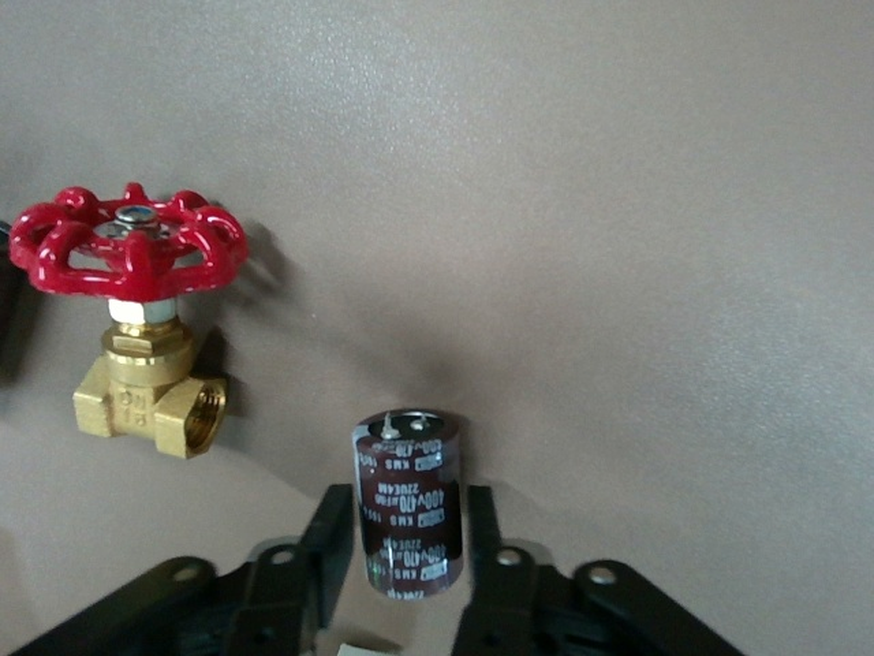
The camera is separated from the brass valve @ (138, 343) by 14 centimeters.
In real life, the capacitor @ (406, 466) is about 5 centimeters long.
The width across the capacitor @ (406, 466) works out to 3 centimeters.
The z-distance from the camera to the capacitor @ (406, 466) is 14 centimeters.
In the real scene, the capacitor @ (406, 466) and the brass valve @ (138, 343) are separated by 8 centimeters, point to point.
